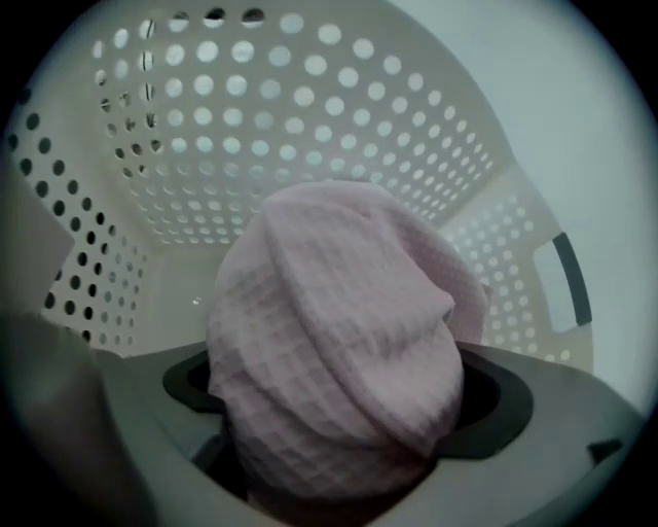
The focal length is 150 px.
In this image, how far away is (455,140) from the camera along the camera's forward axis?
0.292 ft

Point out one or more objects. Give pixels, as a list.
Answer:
- pink laundry (338, 339)
